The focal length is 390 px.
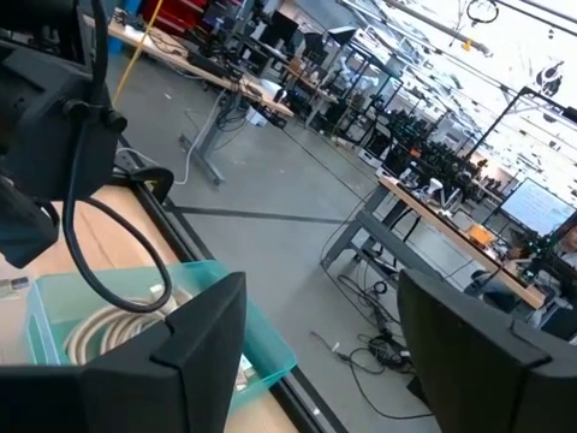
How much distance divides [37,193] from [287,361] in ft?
1.15

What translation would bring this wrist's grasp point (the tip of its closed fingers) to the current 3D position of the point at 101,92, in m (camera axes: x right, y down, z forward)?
(-0.120, -0.094, 0.121)

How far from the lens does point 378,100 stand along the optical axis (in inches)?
205.51

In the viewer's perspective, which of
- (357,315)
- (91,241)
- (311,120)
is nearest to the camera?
(91,241)

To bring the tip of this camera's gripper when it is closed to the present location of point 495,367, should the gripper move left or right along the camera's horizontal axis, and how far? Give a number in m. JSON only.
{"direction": "right", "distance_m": 0.025}

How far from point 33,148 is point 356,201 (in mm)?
4976

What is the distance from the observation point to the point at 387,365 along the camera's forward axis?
246.3 centimetres

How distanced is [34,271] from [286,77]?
5299 mm

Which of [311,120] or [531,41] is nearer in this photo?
[531,41]

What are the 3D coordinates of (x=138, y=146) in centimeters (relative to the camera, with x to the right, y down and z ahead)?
(-115.0, -53.9, 296.9)

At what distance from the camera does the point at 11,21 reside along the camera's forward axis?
0.770 feet

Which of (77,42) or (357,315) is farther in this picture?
(357,315)

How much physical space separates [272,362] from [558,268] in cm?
268.7

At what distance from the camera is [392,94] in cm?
518.1

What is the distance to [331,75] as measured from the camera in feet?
17.70

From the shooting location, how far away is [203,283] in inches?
21.57

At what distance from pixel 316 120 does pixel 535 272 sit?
145.42 inches

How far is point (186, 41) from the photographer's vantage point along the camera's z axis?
2650 mm

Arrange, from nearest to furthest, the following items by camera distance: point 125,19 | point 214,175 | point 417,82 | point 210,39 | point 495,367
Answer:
point 495,367 → point 125,19 → point 210,39 → point 214,175 → point 417,82

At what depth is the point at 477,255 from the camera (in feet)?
8.03

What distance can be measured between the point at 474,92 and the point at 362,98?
1387 mm

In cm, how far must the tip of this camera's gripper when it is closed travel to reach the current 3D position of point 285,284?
249.6

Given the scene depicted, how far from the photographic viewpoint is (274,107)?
9.763 ft

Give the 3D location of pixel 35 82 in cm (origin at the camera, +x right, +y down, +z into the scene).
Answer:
(-14.0, -7.4, 21.3)

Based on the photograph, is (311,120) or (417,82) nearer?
(417,82)

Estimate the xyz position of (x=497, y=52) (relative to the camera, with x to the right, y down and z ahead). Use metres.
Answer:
(2.472, -1.946, 4.632)

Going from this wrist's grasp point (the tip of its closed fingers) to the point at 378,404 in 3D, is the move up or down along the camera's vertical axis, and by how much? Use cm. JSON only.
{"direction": "down", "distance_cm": 100.2}
